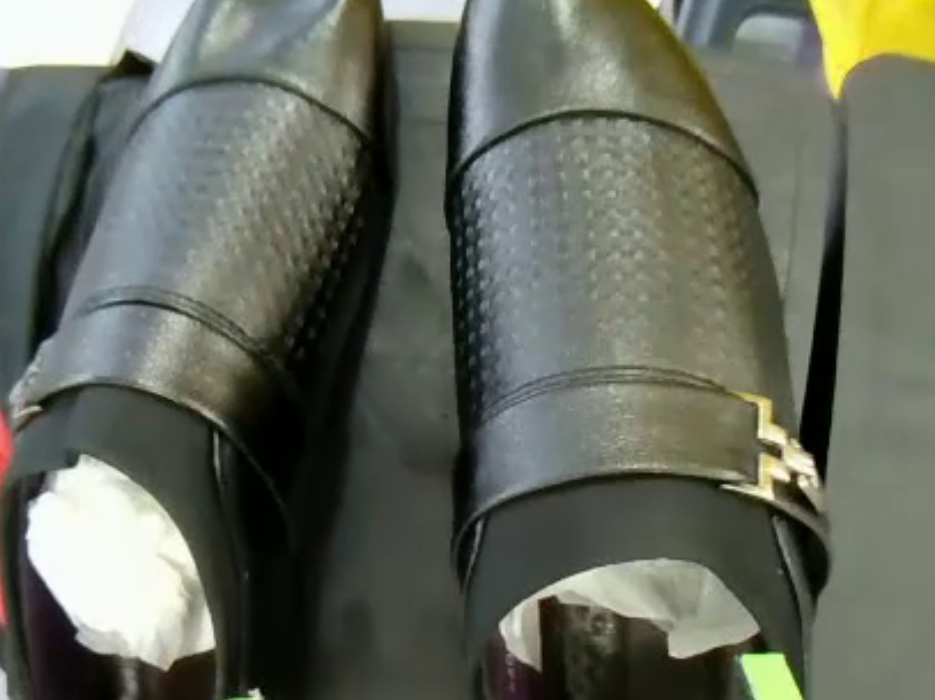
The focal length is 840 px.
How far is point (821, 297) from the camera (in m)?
0.239
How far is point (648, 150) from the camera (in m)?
0.192
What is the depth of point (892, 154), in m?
0.228
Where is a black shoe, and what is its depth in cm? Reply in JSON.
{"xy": [621, 350], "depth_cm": 17.0}
